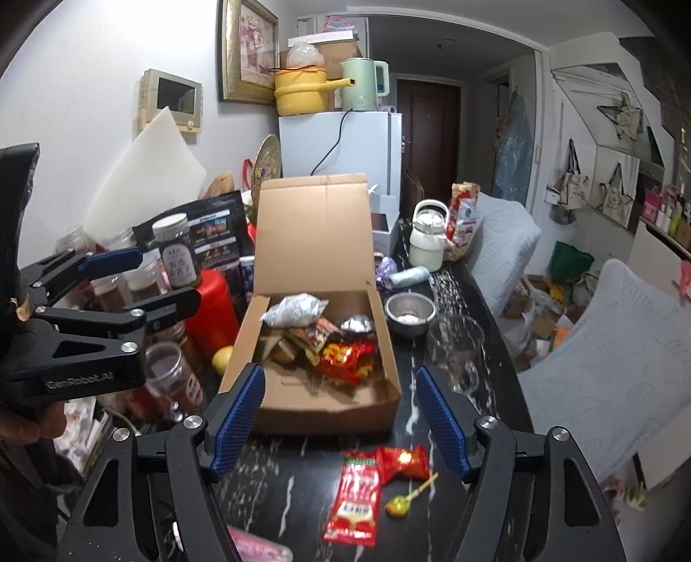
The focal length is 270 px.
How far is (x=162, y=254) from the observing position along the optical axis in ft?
1.111

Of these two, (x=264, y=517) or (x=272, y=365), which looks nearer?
(x=264, y=517)

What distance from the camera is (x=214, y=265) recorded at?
482 millimetres

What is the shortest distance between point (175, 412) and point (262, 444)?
13.5 centimetres

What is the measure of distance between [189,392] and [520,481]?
509mm

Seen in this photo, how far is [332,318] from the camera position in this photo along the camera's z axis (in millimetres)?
519

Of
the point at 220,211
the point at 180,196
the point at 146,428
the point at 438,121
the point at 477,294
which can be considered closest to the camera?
the point at 146,428

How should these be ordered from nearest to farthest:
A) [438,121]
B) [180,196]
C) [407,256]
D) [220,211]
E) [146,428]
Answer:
[146,428]
[220,211]
[180,196]
[407,256]
[438,121]

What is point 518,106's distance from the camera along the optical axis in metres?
1.534

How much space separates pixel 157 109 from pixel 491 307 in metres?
0.976

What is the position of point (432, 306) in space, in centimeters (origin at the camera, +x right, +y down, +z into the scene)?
(17.2, 4.9, 51.4)

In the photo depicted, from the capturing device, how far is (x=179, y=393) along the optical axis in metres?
0.313

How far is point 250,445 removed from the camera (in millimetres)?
319

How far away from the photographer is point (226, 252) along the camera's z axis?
0.487 meters

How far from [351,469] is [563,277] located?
226.0 centimetres

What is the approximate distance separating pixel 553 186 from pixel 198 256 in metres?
2.184

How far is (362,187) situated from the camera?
53.9 cm

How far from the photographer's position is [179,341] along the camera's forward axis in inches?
14.49

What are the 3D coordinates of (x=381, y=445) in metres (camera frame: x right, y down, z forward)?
(0.052, 0.229, 0.326)

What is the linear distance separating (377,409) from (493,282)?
0.557 metres

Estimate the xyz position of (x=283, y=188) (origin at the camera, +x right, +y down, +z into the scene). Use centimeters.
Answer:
(-13.0, -19.7, 53.9)

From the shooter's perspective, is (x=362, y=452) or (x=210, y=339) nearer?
(x=362, y=452)

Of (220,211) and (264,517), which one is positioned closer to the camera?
(264,517)
